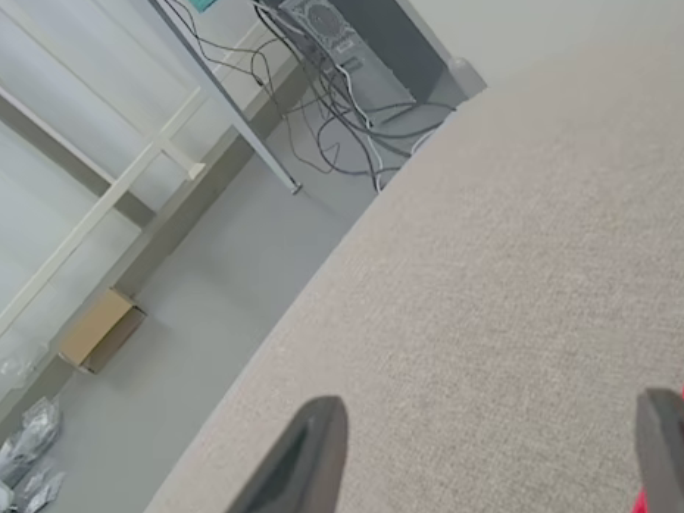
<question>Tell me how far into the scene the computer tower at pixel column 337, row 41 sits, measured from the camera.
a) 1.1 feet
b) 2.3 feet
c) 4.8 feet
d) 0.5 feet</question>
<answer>c) 4.8 feet</answer>
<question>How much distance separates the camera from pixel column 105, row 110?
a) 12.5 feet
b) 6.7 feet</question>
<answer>b) 6.7 feet</answer>
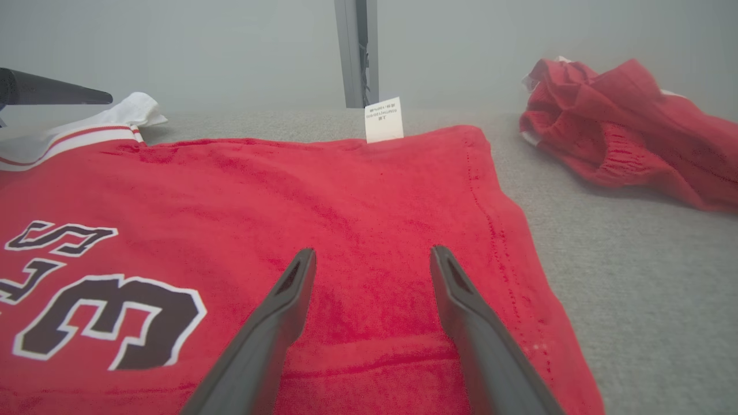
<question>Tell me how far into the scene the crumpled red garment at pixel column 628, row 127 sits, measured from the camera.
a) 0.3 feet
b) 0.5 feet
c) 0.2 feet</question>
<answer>b) 0.5 feet</answer>
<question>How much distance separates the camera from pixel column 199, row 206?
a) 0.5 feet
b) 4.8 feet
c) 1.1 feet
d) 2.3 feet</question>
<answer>a) 0.5 feet</answer>
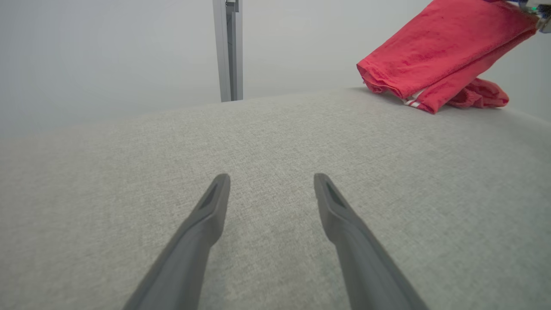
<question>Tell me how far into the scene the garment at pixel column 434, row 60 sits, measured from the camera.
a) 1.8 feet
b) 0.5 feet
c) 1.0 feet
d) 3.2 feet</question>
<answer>c) 1.0 feet</answer>
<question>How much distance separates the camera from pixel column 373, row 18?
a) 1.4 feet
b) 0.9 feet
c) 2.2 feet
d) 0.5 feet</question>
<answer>c) 2.2 feet</answer>
